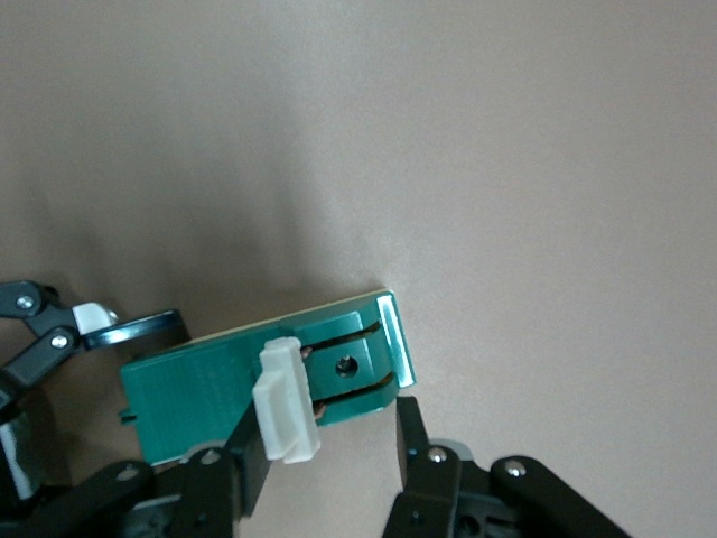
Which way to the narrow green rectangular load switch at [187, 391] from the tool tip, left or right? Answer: left
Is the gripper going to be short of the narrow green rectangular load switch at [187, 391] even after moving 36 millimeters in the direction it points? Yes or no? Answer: no
